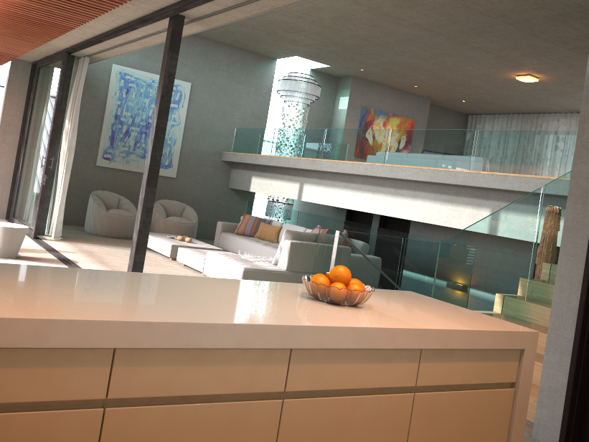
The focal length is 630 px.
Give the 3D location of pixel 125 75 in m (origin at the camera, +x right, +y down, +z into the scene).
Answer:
(-3.41, -2.92, 12.47)

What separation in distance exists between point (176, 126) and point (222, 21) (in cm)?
707

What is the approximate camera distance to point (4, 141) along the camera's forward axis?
1142 centimetres

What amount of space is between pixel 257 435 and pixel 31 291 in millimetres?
863

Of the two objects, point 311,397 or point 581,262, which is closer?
point 311,397

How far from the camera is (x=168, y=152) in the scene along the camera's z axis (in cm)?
1320

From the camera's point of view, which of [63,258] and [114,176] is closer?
[63,258]

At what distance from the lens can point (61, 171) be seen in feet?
32.9

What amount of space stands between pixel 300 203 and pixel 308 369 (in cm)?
1252

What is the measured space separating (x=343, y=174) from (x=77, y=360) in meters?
9.24

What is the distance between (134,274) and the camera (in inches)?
102

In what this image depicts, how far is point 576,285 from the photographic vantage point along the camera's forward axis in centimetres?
414

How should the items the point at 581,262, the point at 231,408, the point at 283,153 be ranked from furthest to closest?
1. the point at 283,153
2. the point at 581,262
3. the point at 231,408

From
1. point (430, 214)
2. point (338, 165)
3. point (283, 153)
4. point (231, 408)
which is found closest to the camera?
point (231, 408)

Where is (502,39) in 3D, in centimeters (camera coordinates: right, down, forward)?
(335, -293, 1014)

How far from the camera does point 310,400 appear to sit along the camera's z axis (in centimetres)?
224

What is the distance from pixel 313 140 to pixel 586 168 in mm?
7563

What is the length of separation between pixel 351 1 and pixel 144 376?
8459mm

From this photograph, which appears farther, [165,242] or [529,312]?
[165,242]

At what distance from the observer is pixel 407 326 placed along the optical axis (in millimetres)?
2471

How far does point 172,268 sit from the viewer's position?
8937 millimetres

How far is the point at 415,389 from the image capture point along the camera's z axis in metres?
2.56

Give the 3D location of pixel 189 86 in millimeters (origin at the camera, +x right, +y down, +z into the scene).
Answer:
(-2231, -2863, 13262)
